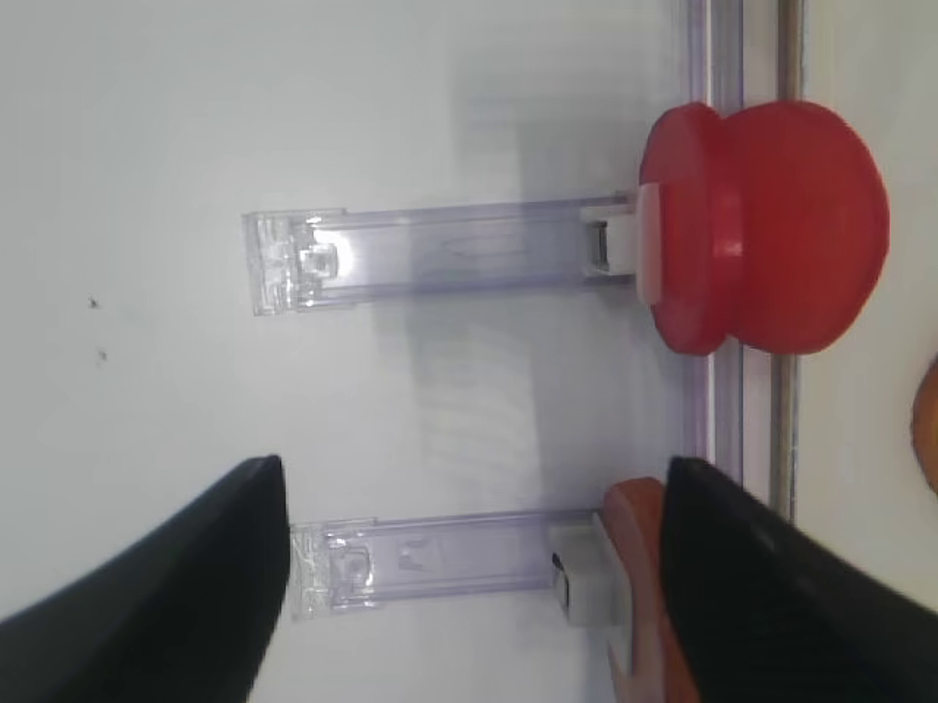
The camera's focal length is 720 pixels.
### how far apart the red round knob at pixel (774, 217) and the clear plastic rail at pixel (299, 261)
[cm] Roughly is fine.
17 centimeters

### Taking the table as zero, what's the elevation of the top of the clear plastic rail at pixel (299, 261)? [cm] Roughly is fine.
2 centimeters

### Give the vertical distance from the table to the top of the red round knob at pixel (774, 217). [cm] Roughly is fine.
8 centimeters

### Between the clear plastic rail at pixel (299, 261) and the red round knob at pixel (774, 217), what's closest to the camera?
the red round knob

